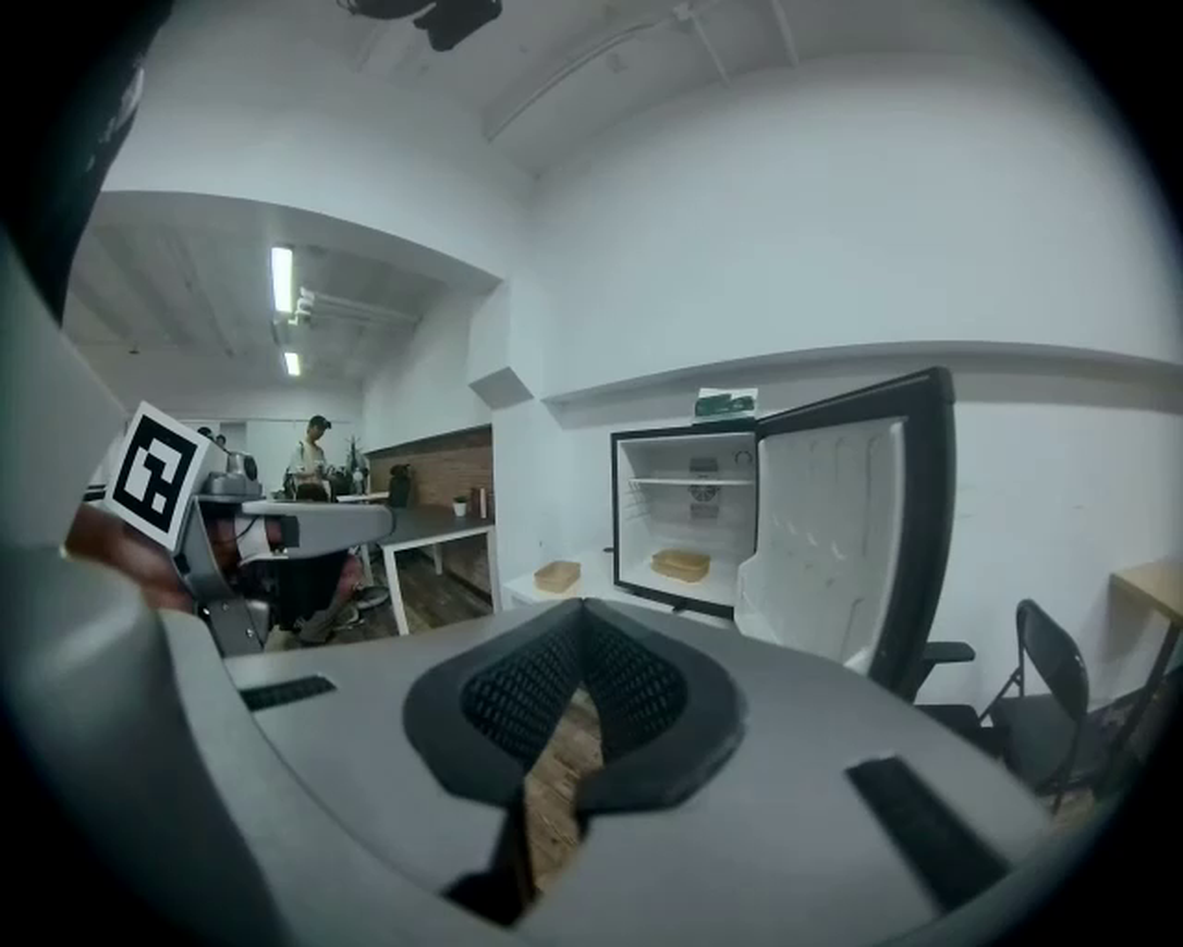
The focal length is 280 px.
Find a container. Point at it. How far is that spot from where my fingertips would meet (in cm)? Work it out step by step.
Where the fingertips would meet: pixel (572, 597), depth ≈ 10.7 cm
Container: pixel (681, 565), depth ≈ 78.5 cm
Ahead = object depth − fingertip depth = 78.5 − 10.7 = 67.8 cm
Right of the fingertips ≈ 27.8 cm
Down from the fingertips ≈ 24.1 cm
Total distance = √(ahead² + right² + down²) = √(67.8² + 27.8² + 24.1²) = 77.1 cm
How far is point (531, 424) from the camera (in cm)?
140.1
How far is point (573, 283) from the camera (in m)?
1.22
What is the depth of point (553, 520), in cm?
143.2
